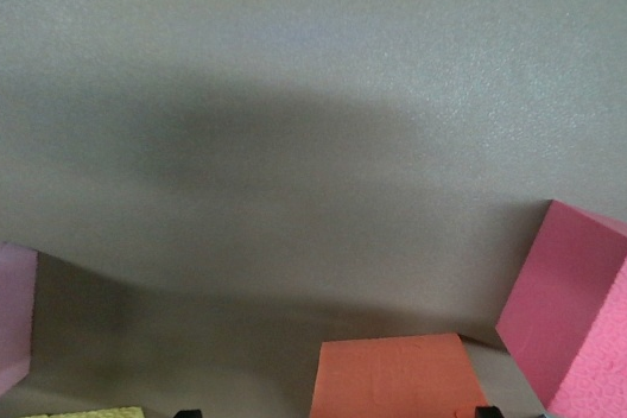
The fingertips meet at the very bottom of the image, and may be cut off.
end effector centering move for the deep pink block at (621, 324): 8.3 cm right and 4.1 cm up.
